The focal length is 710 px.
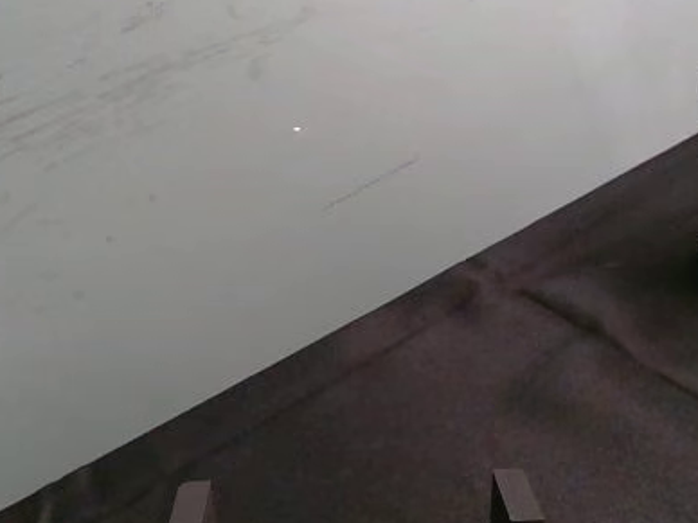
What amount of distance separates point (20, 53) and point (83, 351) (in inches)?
11.35

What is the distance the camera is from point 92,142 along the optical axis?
62.9 cm

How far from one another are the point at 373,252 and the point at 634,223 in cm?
37.6

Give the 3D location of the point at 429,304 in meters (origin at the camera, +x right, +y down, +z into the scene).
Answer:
(0.048, 0.026, 0.432)

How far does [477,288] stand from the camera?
42.8 cm

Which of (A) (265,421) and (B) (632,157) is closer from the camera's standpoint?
(A) (265,421)

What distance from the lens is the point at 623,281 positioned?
386mm

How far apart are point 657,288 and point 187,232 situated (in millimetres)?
453

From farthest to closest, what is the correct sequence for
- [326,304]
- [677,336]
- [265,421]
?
[326,304] → [265,421] → [677,336]

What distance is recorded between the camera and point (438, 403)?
35.7 centimetres

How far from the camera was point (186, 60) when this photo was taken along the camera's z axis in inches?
24.99

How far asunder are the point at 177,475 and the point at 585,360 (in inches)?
8.60

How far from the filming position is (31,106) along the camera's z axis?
23.65 inches

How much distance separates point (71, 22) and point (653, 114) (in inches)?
25.95

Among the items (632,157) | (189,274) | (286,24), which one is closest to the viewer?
(286,24)

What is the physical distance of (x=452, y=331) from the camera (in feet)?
1.320

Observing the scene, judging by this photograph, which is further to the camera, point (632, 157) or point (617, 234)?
point (632, 157)

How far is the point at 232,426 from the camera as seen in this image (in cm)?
40.0

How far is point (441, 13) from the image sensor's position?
2.325ft

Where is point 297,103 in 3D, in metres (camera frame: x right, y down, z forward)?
(-0.050, -0.155, 0.686)

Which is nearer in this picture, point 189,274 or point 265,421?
point 265,421

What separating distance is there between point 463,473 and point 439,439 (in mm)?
25

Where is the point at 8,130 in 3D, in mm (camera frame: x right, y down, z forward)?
(-297, -114, 600)
